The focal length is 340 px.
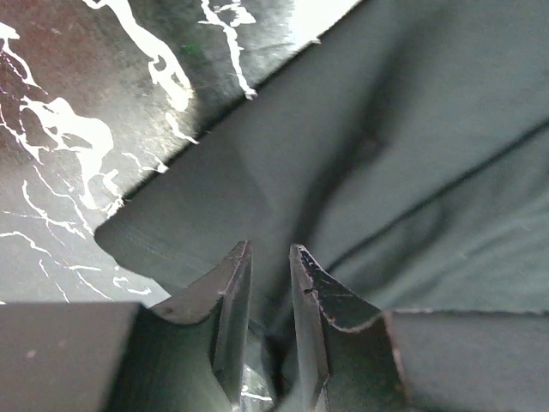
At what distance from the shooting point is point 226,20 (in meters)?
0.140

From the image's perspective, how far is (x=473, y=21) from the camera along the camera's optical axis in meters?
0.142

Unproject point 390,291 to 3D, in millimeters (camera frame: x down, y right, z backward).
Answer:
(47, 66, -191)

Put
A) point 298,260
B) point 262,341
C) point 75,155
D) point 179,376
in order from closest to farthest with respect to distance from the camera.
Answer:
point 179,376 → point 298,260 → point 75,155 → point 262,341

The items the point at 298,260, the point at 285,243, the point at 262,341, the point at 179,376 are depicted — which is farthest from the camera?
the point at 262,341

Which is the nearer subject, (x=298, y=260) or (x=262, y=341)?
(x=298, y=260)

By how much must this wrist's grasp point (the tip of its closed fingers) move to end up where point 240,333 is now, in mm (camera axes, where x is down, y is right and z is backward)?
(20, -9, 44)

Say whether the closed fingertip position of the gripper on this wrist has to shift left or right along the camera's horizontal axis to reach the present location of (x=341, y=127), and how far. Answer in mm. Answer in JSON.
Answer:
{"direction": "right", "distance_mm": 35}

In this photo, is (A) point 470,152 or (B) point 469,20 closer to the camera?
(B) point 469,20

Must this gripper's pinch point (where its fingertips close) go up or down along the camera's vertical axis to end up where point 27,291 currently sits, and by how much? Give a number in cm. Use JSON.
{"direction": "down", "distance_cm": 3.1}

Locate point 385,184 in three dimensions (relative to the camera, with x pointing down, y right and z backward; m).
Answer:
(-0.012, 0.057, -0.172)

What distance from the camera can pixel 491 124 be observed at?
6.52 inches

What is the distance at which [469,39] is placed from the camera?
14.5 centimetres

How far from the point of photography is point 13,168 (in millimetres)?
163

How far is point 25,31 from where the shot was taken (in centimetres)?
13.5

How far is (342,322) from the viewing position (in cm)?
6.5

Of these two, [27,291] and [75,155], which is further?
[27,291]

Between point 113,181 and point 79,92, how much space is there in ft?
0.147

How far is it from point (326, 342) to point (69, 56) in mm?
155

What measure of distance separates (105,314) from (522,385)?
39mm

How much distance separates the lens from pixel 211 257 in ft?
0.637

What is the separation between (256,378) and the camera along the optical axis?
0.883ft

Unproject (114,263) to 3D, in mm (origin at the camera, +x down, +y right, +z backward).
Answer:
(32, -96, -198)

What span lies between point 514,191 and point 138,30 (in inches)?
7.84

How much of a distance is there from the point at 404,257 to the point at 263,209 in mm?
83

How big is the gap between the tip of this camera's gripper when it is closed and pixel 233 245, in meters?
0.050

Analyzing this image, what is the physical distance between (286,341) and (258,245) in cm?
7.3
